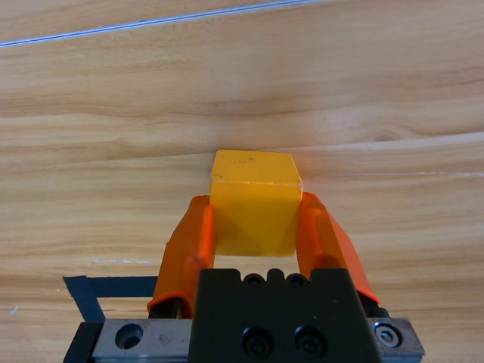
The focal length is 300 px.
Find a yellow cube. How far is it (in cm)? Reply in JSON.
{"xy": [255, 188], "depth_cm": 12.8}
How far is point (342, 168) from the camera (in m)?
0.159
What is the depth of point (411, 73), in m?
0.135
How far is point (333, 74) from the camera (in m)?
0.139
